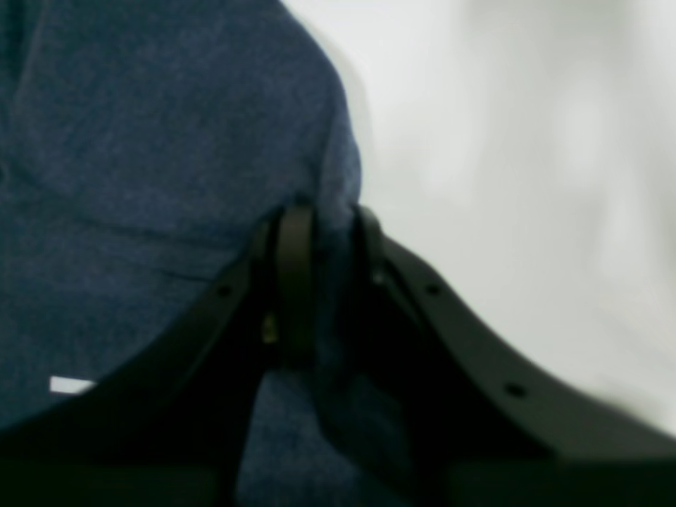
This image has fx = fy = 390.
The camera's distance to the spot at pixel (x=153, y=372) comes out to 6.2 centimetres.
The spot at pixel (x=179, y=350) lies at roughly 6.7 centimetres from the camera.
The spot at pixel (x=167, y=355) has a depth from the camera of 6.6 centimetres.
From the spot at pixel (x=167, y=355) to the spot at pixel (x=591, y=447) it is 6.4 centimetres.
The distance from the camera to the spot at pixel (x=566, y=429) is 5.1 centimetres.
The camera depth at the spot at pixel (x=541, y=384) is 6.0 centimetres.
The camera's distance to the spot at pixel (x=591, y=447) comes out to 4.8 centimetres.
